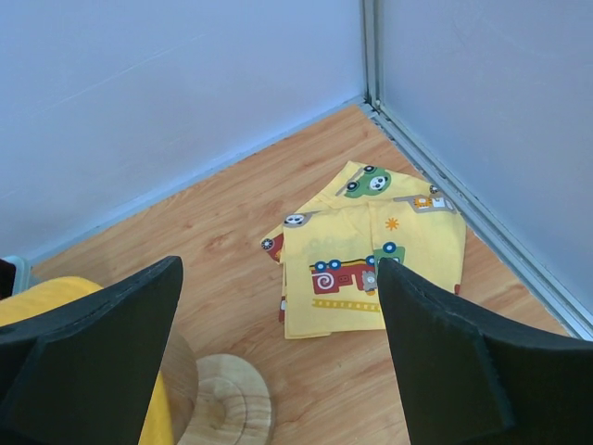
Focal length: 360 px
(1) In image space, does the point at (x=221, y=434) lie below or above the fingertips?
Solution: Below
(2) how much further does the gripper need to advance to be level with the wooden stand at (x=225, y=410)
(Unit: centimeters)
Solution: 2.8 cm
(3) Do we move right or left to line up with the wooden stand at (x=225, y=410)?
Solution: Left
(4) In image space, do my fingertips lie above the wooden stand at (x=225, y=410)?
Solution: Yes
